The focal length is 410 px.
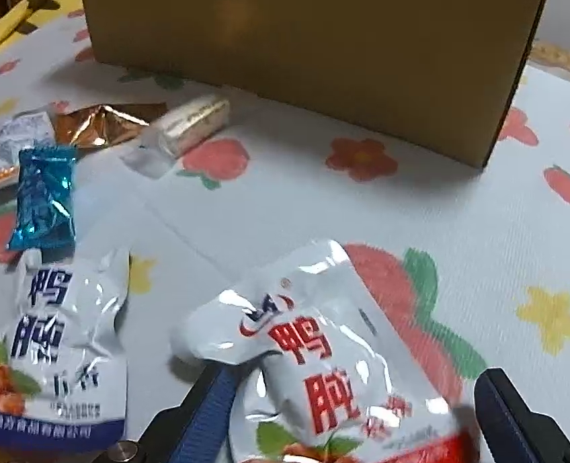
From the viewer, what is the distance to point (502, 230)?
0.162 meters

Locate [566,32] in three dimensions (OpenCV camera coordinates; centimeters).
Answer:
(127.3, -99.1, 146.2)

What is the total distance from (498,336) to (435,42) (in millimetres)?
125

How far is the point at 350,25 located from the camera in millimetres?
175

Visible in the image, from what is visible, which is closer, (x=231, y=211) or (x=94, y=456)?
(x=94, y=456)

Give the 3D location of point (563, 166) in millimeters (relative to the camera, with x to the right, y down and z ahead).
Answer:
(156, -40, 195)

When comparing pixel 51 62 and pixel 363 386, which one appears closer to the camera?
pixel 363 386

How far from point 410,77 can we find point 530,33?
2.39 inches

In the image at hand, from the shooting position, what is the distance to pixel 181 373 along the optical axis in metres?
0.125

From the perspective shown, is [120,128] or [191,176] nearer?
[191,176]

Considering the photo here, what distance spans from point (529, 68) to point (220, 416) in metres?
0.341

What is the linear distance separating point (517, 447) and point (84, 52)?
0.399m

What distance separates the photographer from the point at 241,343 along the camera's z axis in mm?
115

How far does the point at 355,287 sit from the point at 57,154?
0.152m

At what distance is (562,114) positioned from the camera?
0.236 m

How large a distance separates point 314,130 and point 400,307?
0.111 meters

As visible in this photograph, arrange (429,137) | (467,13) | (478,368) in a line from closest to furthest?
(478,368), (467,13), (429,137)

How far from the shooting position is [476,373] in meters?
0.120

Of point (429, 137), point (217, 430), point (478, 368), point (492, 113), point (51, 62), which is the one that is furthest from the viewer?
point (51, 62)

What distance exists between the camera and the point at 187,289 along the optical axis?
0.147 metres

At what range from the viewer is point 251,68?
22.4 cm

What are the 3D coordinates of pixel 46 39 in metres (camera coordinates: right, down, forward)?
(-0.272, -0.212, 0.367)

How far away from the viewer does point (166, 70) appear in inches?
10.31
